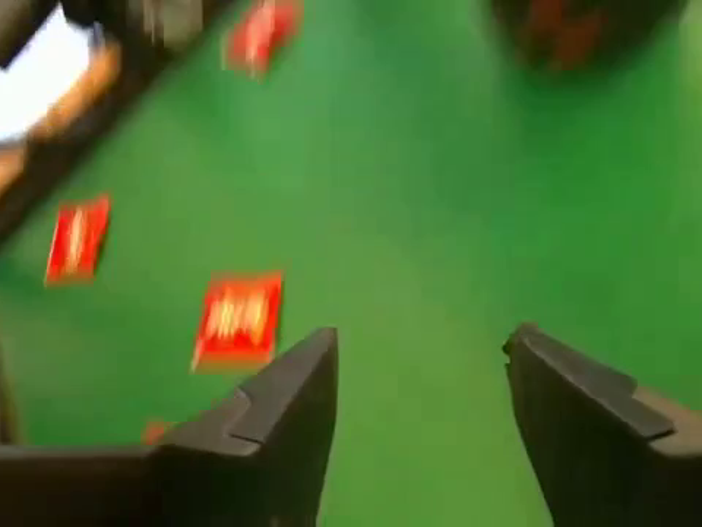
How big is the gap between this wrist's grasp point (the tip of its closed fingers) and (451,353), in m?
0.23

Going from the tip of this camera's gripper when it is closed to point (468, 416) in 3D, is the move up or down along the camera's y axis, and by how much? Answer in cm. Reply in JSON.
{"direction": "down", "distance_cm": 8.3}

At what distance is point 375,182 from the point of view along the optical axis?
0.41 m

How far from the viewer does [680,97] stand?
0.32m

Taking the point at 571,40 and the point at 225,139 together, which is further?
the point at 225,139

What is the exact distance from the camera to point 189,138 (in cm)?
54.6

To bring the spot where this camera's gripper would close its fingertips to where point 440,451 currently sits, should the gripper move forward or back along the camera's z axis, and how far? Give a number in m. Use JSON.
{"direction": "forward", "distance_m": 0.200}

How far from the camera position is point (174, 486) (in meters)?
0.04

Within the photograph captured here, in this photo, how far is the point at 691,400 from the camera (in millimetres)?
256

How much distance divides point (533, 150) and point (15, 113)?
0.78 m

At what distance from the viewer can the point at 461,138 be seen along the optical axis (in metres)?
0.39

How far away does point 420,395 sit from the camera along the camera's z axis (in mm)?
328

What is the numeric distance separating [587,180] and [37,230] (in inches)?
24.73

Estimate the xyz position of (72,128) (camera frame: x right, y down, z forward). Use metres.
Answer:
(-0.338, -0.165, 0.597)

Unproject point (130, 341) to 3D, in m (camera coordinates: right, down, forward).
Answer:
(-0.211, 0.075, 0.469)

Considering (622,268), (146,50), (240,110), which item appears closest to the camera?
(622,268)

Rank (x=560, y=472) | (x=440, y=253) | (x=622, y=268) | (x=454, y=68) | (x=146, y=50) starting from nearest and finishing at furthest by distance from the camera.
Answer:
(x=560, y=472) → (x=622, y=268) → (x=440, y=253) → (x=454, y=68) → (x=146, y=50)

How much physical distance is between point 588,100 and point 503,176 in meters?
0.09

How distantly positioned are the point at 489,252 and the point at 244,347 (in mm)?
215

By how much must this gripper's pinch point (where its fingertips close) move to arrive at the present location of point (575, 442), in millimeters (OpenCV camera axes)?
(17, 10, -36)

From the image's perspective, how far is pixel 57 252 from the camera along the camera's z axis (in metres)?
0.56

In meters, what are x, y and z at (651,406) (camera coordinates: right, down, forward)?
(0.043, 0.020, 0.064)

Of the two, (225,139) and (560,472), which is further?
(225,139)

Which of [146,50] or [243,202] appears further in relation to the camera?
[146,50]

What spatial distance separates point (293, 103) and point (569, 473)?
0.47 metres

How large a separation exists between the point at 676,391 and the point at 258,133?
42.5 centimetres

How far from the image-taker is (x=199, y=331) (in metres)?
0.44
